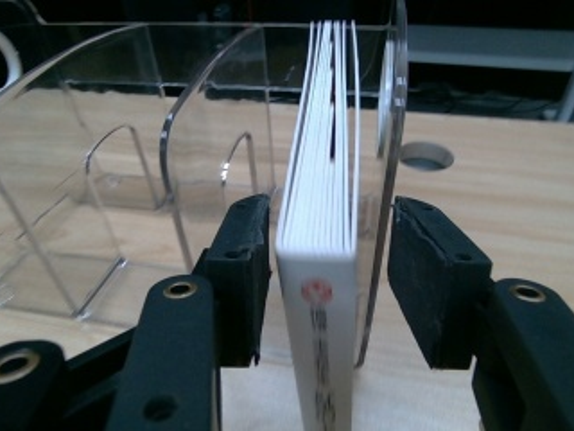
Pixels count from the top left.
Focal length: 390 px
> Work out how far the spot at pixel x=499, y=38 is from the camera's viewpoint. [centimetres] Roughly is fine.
Roughly 145 centimetres from the viewpoint.
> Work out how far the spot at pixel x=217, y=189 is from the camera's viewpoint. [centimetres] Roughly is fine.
Roughly 19 centimetres from the viewpoint.
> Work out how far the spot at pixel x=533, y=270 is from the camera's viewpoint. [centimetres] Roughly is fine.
Roughly 24 centimetres from the viewpoint.
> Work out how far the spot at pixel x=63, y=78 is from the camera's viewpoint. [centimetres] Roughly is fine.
Roughly 19 centimetres from the viewpoint.
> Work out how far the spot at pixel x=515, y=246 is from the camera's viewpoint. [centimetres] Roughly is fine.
Roughly 25 centimetres from the viewpoint.
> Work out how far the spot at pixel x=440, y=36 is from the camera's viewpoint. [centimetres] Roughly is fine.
Roughly 149 centimetres from the viewpoint.
